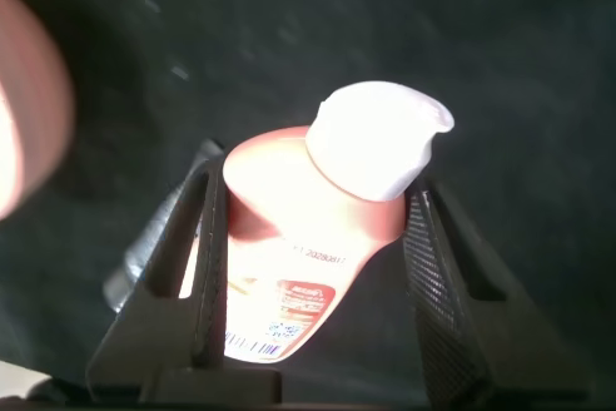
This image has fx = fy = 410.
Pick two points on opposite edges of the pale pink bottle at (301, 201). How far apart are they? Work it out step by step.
Physical size ≈ 5.1 cm
Opposite edges: (238, 146), (367, 259)
Size in the image = sqrt((367 - 238)^2 + (259 - 146)^2) = 171 px
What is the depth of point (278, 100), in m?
0.210
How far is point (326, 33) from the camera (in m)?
0.185
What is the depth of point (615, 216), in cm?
17.6
